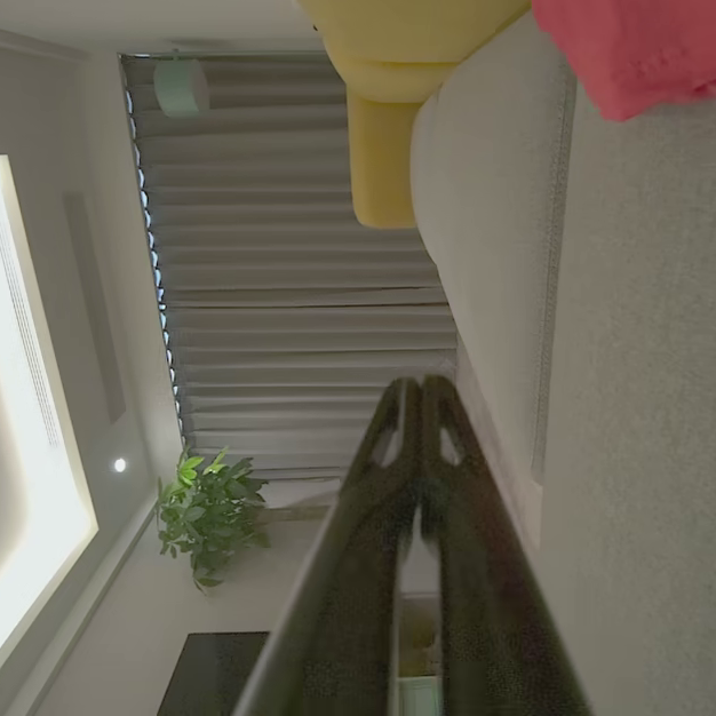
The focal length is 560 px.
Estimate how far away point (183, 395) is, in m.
4.058
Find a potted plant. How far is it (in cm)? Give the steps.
Position in the image: (212, 500)
Endpoints: (207, 465), (218, 583)
Size in the image = sqrt((218 - 207)**2 + (583 - 465)**2) = 119 px
True size ~ 71.6 cm
Depth = focal length * true size / size in the image = 560 * 71.6 / 119 = 336.9 cm
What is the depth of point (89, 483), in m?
3.423
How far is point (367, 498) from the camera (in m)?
0.076
